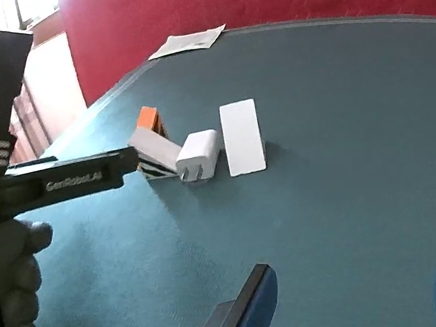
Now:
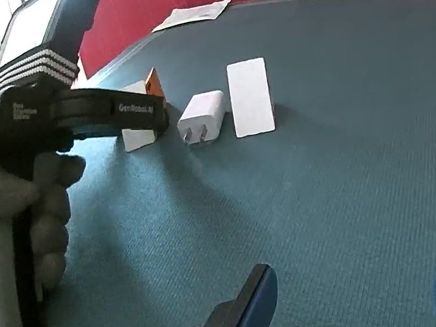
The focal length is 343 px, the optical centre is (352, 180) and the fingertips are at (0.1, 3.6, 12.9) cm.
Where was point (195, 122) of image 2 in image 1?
[191, 162]
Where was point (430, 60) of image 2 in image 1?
[414, 92]
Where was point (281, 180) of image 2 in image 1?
[271, 218]
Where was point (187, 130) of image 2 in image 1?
[185, 170]
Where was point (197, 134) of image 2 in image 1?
[193, 173]
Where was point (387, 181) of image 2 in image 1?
[368, 218]
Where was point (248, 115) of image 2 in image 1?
[240, 155]
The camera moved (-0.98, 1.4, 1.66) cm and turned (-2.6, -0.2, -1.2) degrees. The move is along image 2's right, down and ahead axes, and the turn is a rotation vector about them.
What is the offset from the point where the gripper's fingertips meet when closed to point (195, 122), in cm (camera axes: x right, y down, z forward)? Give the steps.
Same point in image 1: (191, 162)
Lens distortion: too large to triangulate
Depth ≈ 22.4 cm
Right of the camera ≈ -11.3 cm
Down from the camera ≈ -4.2 cm
From the fingertips = (right, down, depth) - fingertips = (-11.3, -4.2, 22.4) - (0.1, 3.6, 12.9) = (-11.4, -7.8, 9.5) cm
If I closed now, would that point be between the fingertips? no
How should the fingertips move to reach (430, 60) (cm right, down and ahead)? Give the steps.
Same point in image 1: (414, 92)
Lens distortion: too large to triangulate
Depth ≈ 31.3 cm
Right of the camera ≈ 7.6 cm
Down from the camera ≈ -11.7 cm
From the fingertips = (right, down, depth) - fingertips = (7.6, -11.7, 31.3) - (0.1, 3.6, 12.9) = (7.5, -15.3, 18.4) cm
If I closed now, would that point be between the fingertips? no
